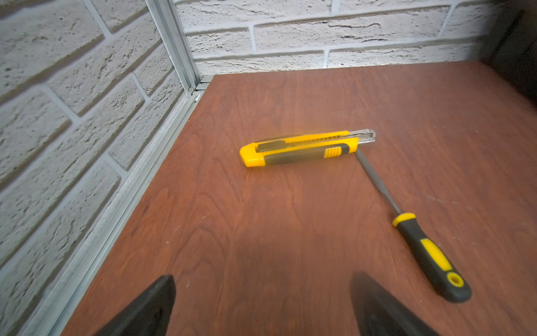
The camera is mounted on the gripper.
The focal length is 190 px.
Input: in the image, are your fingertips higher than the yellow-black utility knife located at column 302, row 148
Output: no
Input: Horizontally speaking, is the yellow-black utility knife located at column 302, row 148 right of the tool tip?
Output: yes
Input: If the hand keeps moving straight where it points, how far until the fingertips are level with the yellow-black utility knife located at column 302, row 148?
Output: 14.6 cm
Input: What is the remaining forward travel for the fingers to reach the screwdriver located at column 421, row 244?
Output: 4.2 cm
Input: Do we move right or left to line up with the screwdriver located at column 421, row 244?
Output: right
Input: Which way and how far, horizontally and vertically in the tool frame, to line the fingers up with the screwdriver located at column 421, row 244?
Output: right 12.0 cm, then down 2.4 cm
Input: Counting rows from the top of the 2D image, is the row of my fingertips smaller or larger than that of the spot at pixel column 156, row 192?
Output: larger
